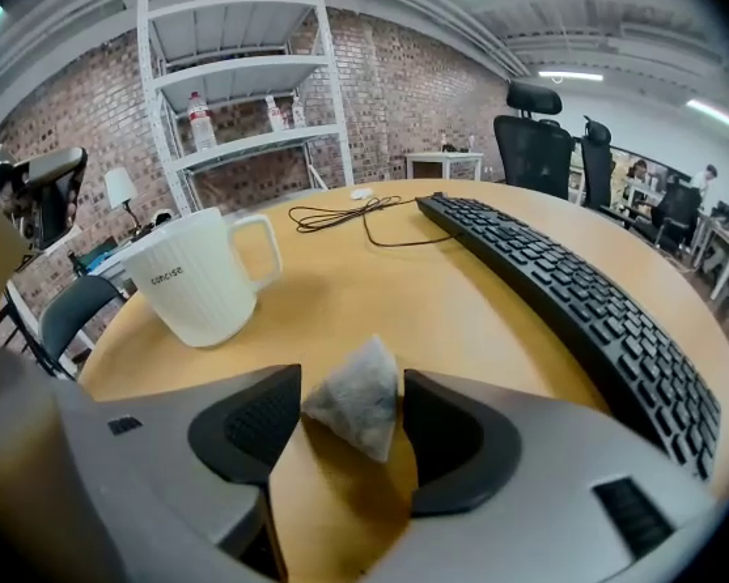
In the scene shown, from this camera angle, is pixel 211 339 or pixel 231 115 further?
pixel 231 115

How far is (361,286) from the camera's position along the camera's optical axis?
0.18 m

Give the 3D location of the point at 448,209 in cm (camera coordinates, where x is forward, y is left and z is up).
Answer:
(24.8, -11.6, 11.1)

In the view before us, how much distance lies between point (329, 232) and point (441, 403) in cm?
28.5

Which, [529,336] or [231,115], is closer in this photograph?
[529,336]

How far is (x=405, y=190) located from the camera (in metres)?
0.48

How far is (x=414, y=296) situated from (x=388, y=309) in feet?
0.09

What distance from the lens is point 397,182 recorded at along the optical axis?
585 millimetres

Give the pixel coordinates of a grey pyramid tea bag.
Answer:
(359,401)

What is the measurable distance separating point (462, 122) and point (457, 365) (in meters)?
3.32

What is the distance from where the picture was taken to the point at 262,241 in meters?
0.32

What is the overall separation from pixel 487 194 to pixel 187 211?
3.773 ft

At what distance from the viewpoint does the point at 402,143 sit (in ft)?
5.80

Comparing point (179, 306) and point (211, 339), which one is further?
point (211, 339)

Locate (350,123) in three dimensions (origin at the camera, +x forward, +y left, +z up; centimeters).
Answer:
(139.3, 11.7, 147.6)

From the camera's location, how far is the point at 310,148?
134.8cm

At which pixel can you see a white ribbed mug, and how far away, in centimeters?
[195, 285], 11.3 centimeters

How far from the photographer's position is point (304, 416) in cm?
11.2

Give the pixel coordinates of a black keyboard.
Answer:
(568, 288)

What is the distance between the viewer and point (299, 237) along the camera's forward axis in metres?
0.30
